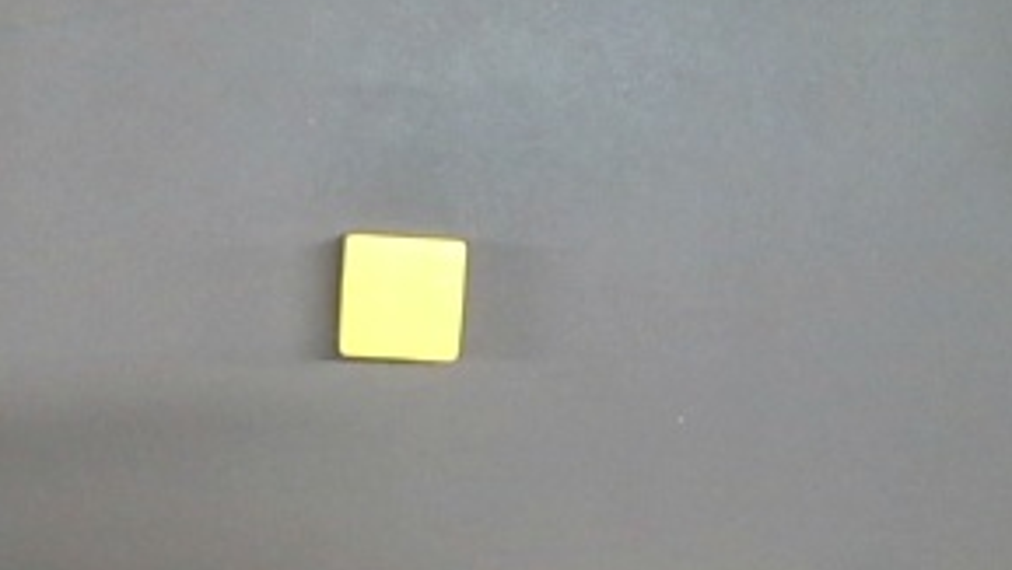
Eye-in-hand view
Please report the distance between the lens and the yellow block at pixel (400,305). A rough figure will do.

The photo places the yellow block at pixel (400,305) at a depth of 56 centimetres.

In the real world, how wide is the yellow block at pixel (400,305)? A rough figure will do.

To fit around the yellow block at pixel (400,305), the fingers should spread 5 centimetres.

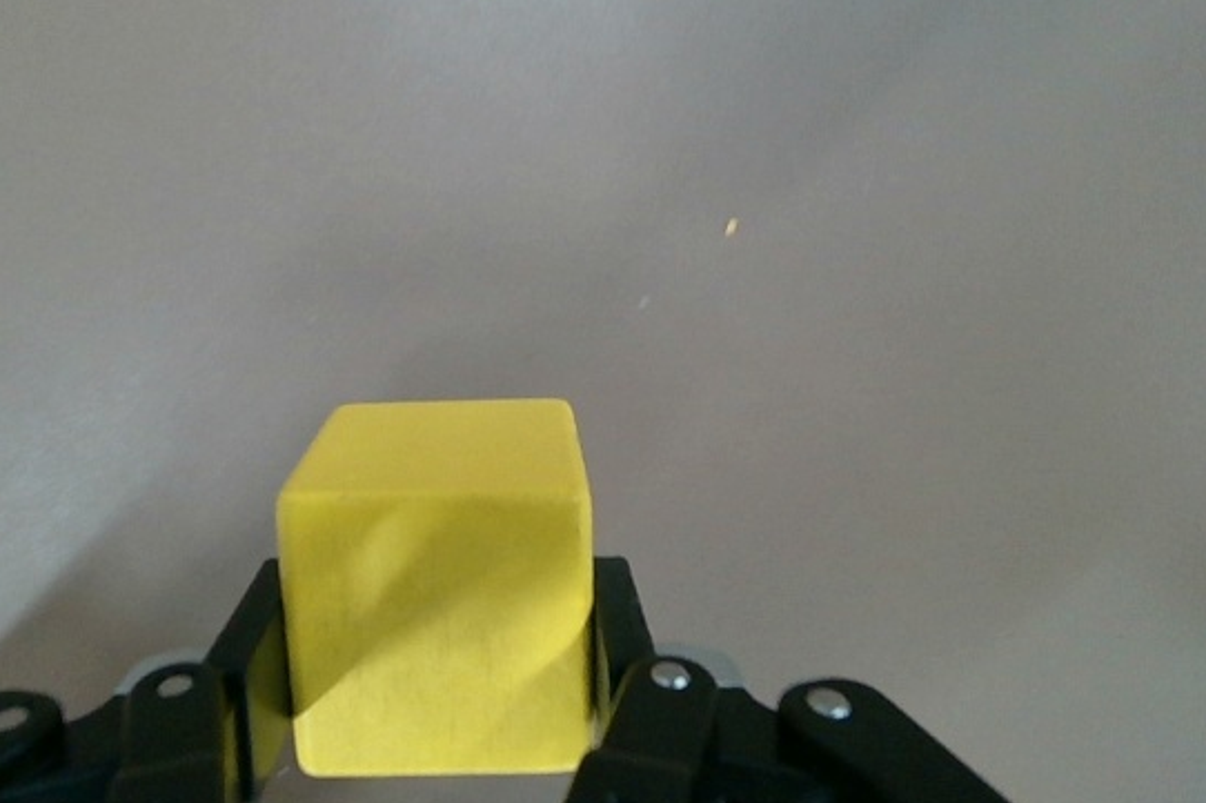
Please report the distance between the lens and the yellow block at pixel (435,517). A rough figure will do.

The photo places the yellow block at pixel (435,517) at a depth of 13 centimetres.

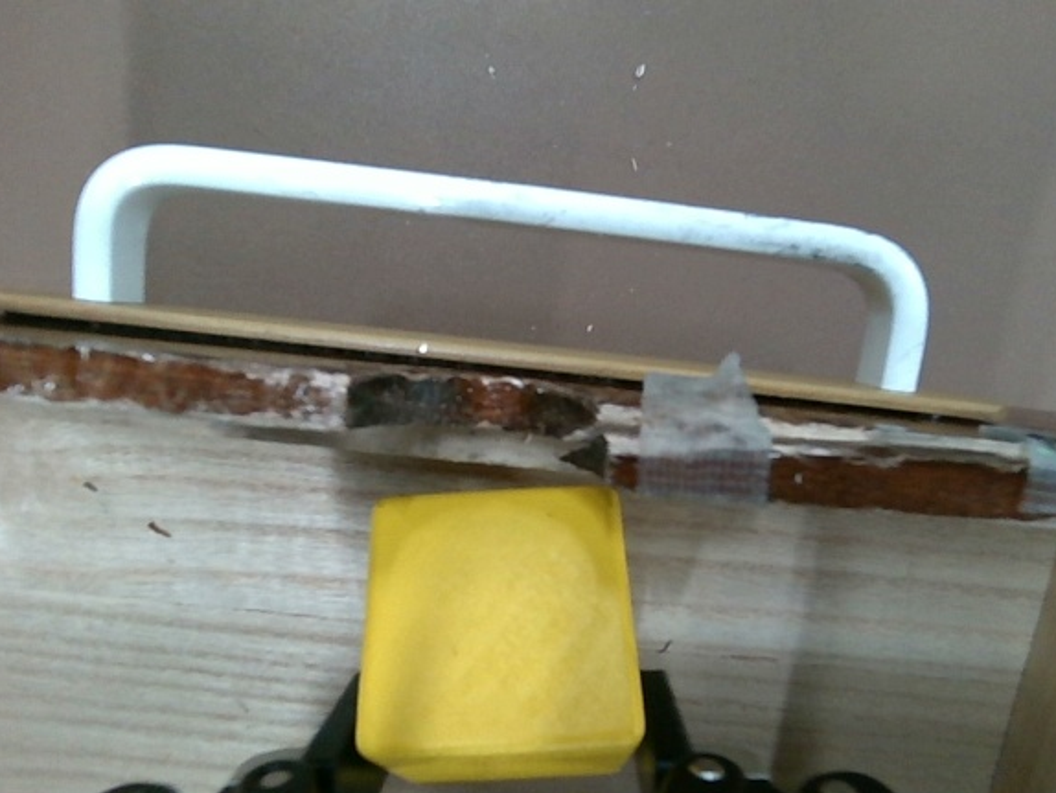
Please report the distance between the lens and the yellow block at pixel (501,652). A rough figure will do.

The photo places the yellow block at pixel (501,652) at a depth of 13 centimetres.

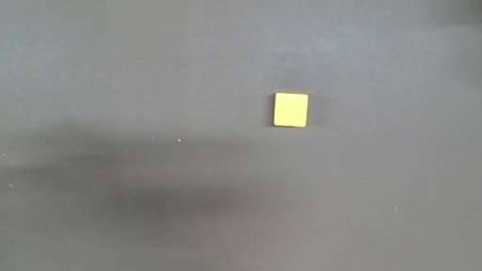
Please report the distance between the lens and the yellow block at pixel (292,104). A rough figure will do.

The photo places the yellow block at pixel (292,104) at a depth of 56 centimetres.

